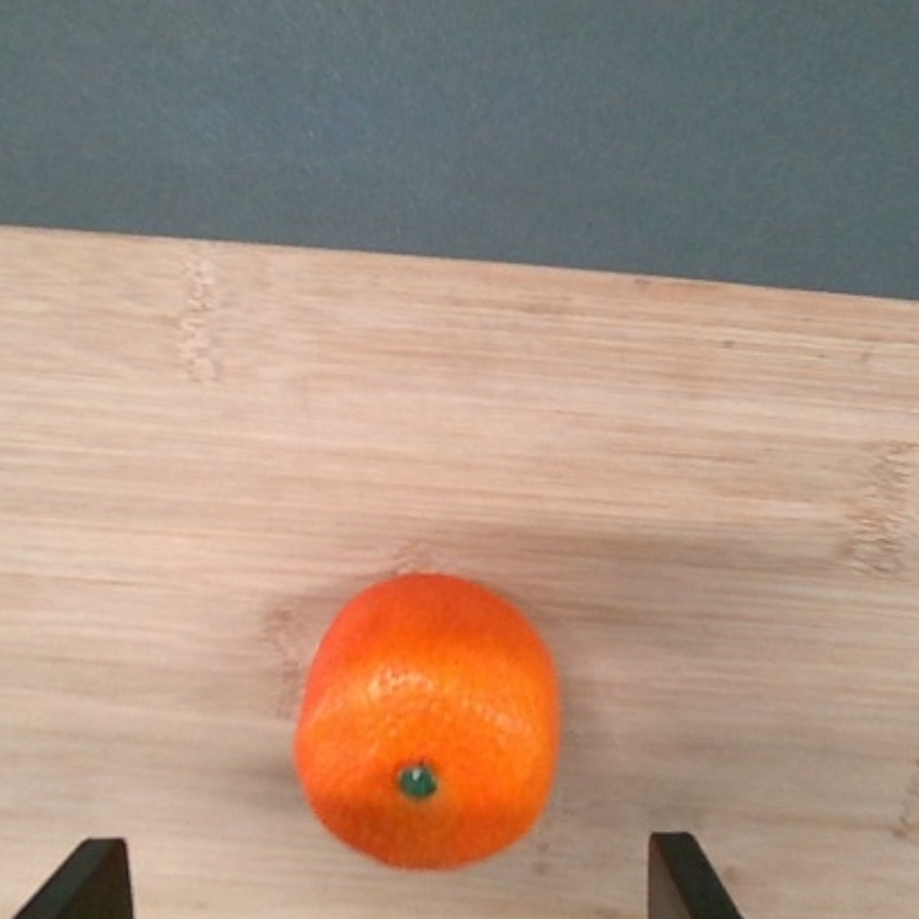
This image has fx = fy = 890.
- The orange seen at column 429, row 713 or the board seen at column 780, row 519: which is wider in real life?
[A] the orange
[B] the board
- [B] the board
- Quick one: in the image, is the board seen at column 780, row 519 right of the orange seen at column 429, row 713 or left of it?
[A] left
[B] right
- [B] right
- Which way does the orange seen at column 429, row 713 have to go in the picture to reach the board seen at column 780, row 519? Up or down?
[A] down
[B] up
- [B] up
